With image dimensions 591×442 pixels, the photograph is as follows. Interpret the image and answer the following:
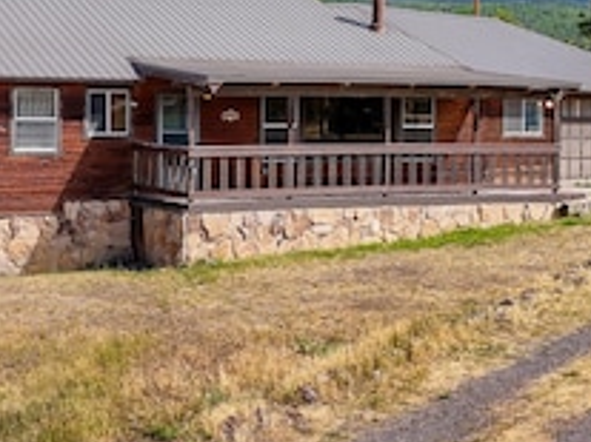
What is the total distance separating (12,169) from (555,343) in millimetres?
11536

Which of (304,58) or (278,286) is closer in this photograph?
(278,286)

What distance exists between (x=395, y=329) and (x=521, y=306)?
6.96ft

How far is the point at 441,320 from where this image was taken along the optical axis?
15569mm

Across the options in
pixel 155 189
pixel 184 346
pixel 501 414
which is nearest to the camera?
pixel 501 414

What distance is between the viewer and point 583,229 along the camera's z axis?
24.8m

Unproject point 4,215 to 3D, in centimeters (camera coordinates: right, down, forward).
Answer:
(-554, -10, 2185)

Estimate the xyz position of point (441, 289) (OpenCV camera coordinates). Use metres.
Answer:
(2.19, 1.03, 18.26)

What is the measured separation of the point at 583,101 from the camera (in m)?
33.2

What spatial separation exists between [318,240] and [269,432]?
12882 mm

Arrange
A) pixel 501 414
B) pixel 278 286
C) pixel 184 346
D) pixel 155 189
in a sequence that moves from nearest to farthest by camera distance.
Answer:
1. pixel 501 414
2. pixel 184 346
3. pixel 278 286
4. pixel 155 189

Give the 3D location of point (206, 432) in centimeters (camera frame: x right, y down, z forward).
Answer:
(-83, 193, 1082)

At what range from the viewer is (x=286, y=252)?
2317 centimetres

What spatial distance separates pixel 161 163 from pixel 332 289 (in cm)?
539

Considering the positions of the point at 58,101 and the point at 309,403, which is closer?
the point at 309,403

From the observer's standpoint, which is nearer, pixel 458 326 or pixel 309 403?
pixel 309 403

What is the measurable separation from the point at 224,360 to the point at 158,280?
6922mm

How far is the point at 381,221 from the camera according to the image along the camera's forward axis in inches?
964

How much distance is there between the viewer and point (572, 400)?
11.9 meters

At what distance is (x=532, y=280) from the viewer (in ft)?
60.9

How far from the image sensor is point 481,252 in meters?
22.3

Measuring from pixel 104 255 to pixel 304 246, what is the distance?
13.1 feet

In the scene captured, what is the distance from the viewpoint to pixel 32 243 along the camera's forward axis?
2223cm
